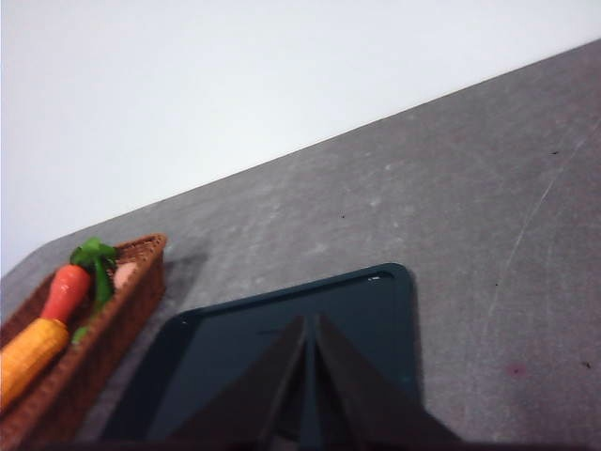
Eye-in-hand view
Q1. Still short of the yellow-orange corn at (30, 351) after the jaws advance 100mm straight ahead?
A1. yes

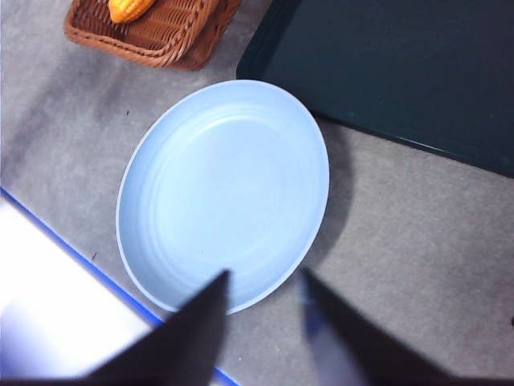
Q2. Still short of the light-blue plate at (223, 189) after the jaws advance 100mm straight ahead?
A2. yes

